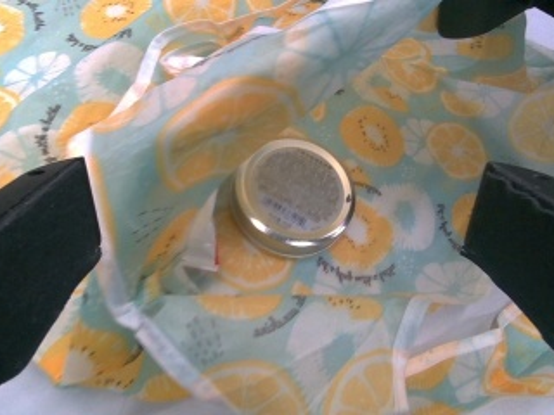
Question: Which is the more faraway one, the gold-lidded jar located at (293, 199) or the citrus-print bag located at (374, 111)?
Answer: It's the citrus-print bag.

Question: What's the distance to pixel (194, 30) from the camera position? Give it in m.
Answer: Close to 0.228 meters.

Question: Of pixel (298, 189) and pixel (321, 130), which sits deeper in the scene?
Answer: Pixel (321, 130), it's more distant.

